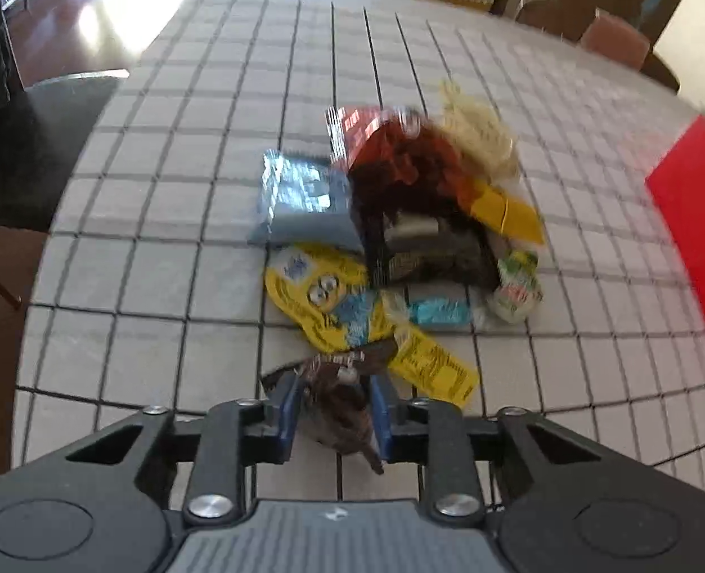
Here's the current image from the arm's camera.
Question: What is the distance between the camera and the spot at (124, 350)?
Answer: 19.1 cm

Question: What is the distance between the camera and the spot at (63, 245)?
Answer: 21.1 cm

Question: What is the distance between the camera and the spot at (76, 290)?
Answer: 20.0 cm

